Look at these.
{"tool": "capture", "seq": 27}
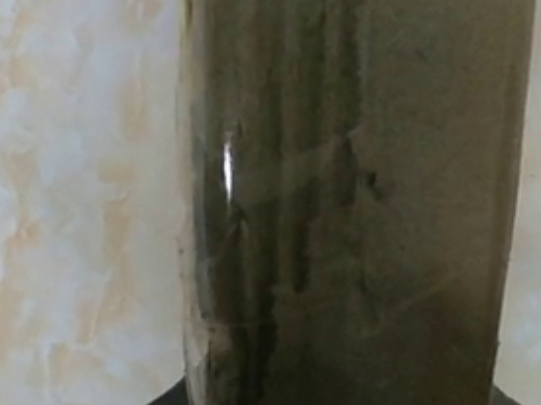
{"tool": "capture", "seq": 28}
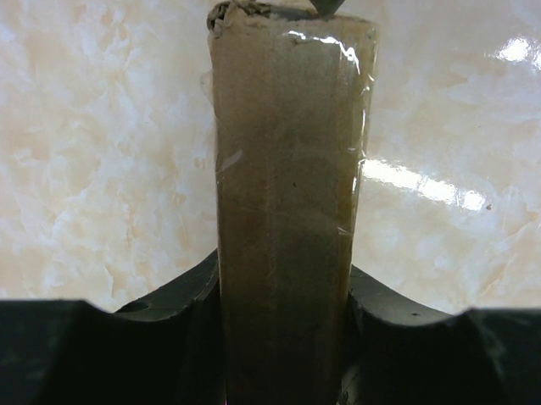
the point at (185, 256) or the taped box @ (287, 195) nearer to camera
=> The taped box @ (287, 195).
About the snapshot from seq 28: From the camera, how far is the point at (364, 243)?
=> 8.3 in.
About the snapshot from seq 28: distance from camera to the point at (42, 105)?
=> 8.7 in.
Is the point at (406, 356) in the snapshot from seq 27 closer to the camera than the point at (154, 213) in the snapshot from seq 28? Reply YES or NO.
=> YES.
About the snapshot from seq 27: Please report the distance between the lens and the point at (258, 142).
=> 2.8 in.
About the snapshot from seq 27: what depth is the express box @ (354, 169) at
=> 2.9 in.
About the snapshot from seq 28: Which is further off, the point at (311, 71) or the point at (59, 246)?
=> The point at (59, 246).
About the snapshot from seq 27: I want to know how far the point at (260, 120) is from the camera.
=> 2.8 in.
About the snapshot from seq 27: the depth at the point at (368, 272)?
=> 2.9 in.
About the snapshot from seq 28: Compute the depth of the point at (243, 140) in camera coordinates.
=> 2.9 in.
